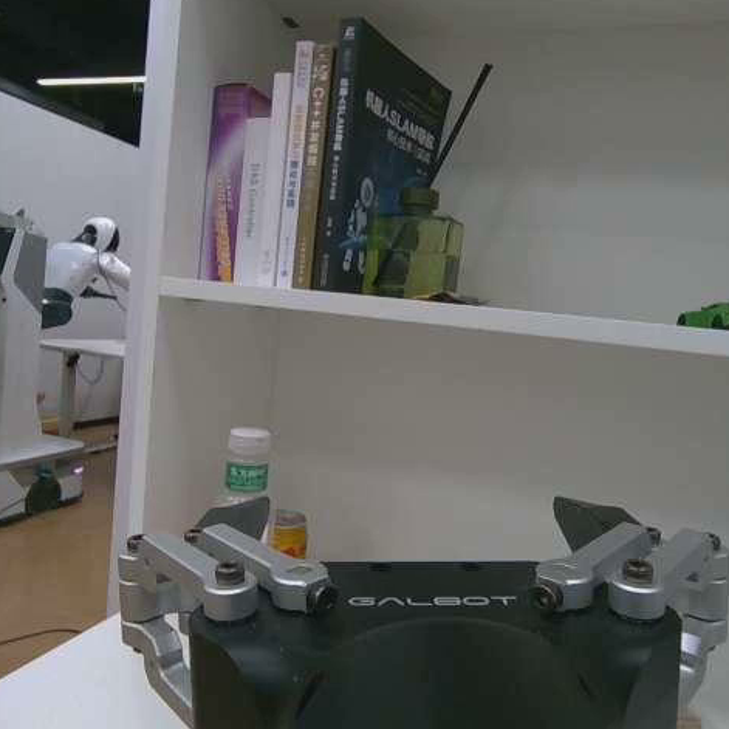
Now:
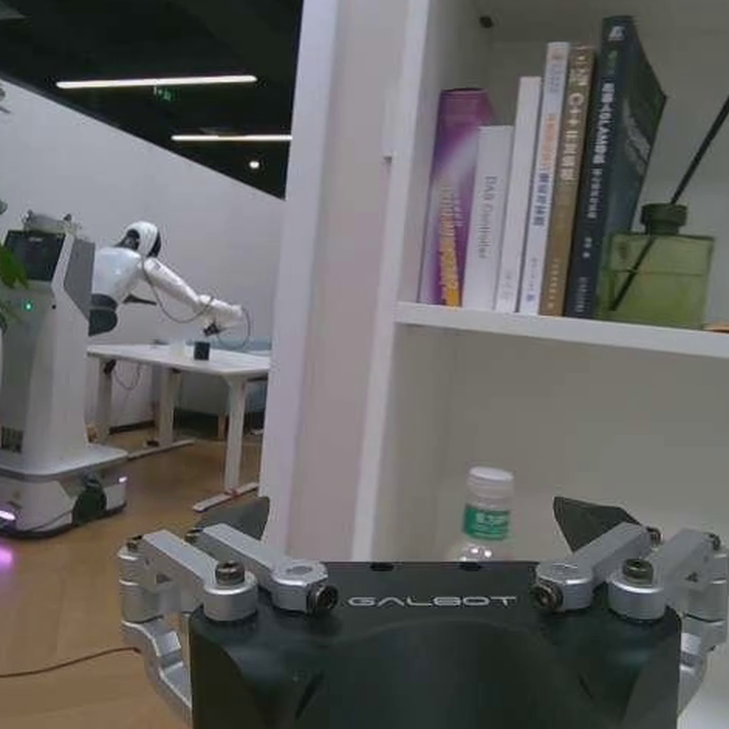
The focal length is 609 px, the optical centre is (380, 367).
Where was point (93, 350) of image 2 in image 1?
[50, 343]
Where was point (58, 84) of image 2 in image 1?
[38, 81]
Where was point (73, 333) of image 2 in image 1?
[24, 326]
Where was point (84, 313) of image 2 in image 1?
[36, 306]
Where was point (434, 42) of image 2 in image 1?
[197, 42]
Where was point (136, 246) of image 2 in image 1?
[94, 242]
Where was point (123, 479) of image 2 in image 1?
[78, 470]
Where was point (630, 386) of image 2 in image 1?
[426, 359]
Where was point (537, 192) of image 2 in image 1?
[289, 177]
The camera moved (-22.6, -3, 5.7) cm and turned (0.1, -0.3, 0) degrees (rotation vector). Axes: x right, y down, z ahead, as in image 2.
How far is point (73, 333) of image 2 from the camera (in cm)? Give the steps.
Same point in image 1: (24, 326)
Lens distortion: small
With the camera's turn undone = (24, 326) rotated by (-0.1, 0.3, 0) degrees = (28, 327)
Parallax in x = 28 - 73 = -45 px
Pixels from centre = 28 - 380 = -352 px
Depth = (focal length * move right - pixels from centre * move ahead) / parallax = (609 * (-22.6) - (-352) * 5.7) / (-45) = (-13763.4 - (-2006.4)) / (-45) = -11757 / (-45) = 261.3 cm
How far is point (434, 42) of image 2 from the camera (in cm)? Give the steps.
Same point in image 1: (197, 42)
Lens distortion: small
With the camera's turn undone = (197, 42) rotated by (-0.1, 0.3, 0) degrees = (201, 44)
Parallax in x = 201 - 434 = -233 px
Pixels from centre = 201 - 380 = -179 px
Depth = (focal length * move right - pixels from centre * move ahead) / parallax = (609 * (-22.6) - (-179) * 5.7) / (-233) = (-13763.4 - (-1020.3)) / (-233) = -12743.1 / (-233) = 54.7 cm
